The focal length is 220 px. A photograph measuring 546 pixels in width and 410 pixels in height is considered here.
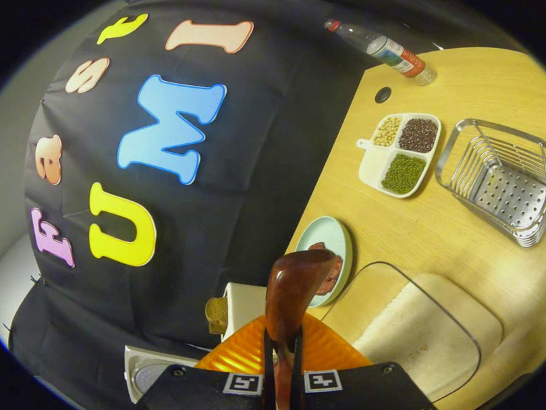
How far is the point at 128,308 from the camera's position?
0.767m

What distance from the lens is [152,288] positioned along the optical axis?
0.755 meters

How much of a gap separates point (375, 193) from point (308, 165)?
310 mm

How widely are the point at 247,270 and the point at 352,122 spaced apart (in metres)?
0.663

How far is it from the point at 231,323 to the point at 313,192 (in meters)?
0.464

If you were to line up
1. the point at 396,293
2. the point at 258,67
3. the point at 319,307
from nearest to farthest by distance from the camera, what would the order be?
the point at 396,293, the point at 319,307, the point at 258,67

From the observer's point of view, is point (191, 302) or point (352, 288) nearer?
point (352, 288)

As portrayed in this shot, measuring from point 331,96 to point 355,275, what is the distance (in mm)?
563

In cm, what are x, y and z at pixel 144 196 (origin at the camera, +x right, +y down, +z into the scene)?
(-43.3, -4.2, 63.7)

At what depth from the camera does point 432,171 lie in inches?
9.90

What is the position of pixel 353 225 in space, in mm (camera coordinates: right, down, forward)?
(160, 45, 407)

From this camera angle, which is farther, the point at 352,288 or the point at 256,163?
the point at 256,163

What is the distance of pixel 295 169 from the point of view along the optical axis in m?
0.650

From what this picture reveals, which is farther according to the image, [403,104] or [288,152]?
[288,152]

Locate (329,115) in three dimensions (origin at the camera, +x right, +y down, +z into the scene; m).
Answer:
(0.167, -0.308, 0.589)

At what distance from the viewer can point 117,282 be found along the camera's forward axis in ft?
2.374

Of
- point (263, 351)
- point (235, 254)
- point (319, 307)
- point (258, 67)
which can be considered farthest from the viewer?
point (235, 254)

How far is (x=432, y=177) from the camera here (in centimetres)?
25.0

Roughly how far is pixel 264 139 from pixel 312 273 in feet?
1.913

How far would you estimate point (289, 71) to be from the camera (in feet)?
1.743

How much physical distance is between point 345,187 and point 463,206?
298 millimetres

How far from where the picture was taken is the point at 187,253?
0.724 m

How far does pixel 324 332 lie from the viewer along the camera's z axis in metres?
0.098
